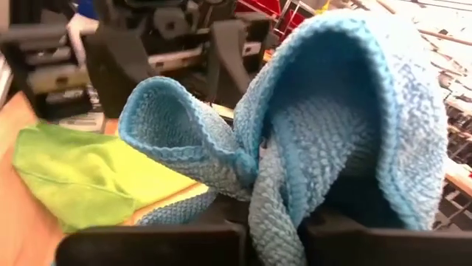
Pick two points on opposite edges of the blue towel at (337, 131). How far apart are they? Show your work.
True size ≈ 8.7 cm
Edge pixels: (187, 175), (442, 102)
Apparent size = √((442 − 187)² + (175 − 102)²) = 265 px
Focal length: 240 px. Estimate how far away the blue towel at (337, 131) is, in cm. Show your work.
Depth = focal length × true size ÷ apparent size = 240 × 8.7 ÷ 265 = 7.9 cm
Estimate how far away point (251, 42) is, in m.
0.219
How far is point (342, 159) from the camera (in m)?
0.074
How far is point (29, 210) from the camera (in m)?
0.301
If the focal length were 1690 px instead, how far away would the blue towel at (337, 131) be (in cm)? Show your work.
Depth = focal length × true size ÷ apparent size = 1690 × 8.7 ÷ 265 = 55.5 cm
